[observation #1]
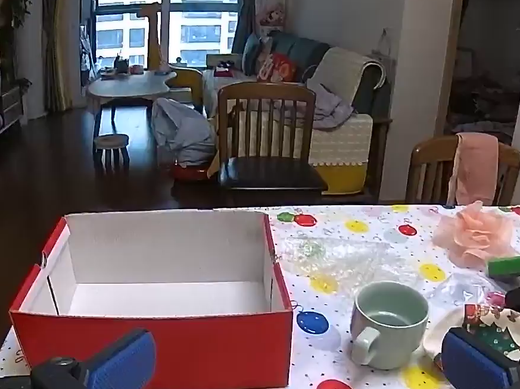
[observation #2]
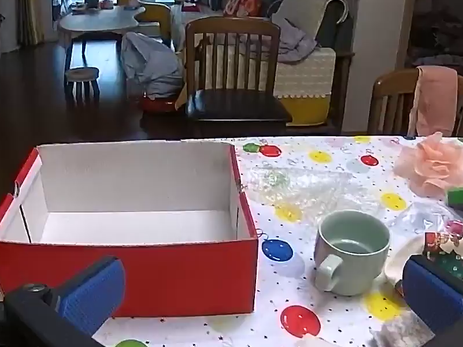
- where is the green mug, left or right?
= right
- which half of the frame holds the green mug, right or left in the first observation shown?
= right
